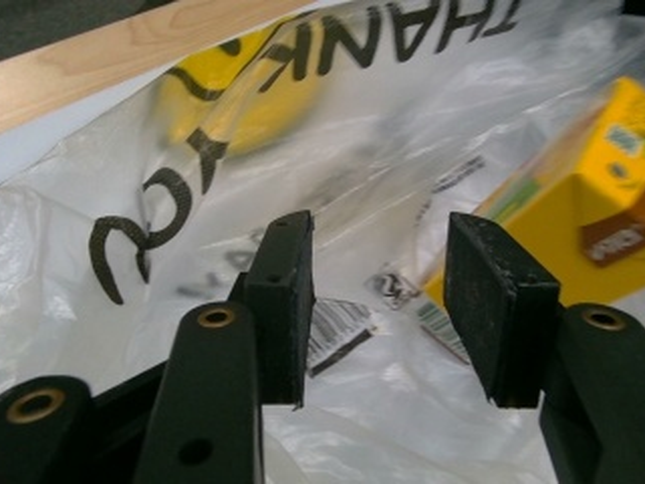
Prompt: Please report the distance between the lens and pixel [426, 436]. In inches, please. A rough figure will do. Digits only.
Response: 7

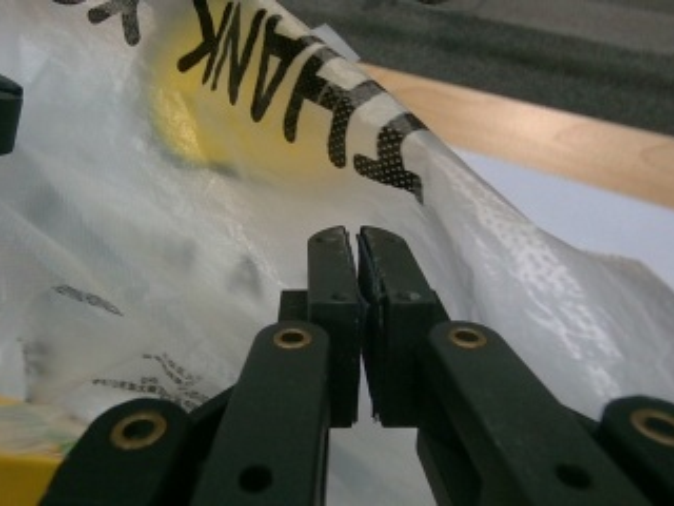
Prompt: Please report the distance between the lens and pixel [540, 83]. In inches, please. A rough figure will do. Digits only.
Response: 46

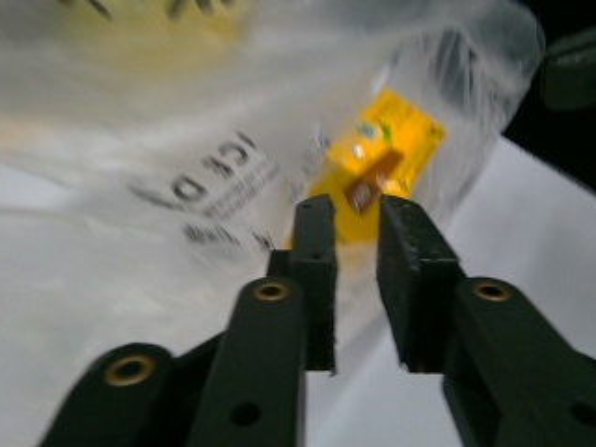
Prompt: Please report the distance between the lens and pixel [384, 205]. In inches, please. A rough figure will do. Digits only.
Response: 4

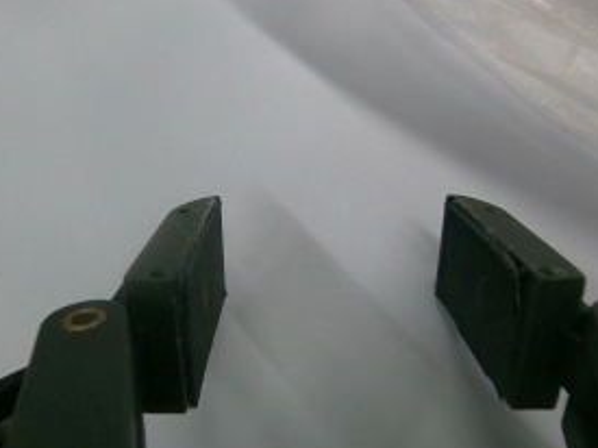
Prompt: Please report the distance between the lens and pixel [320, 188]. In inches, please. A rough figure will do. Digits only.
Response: 5

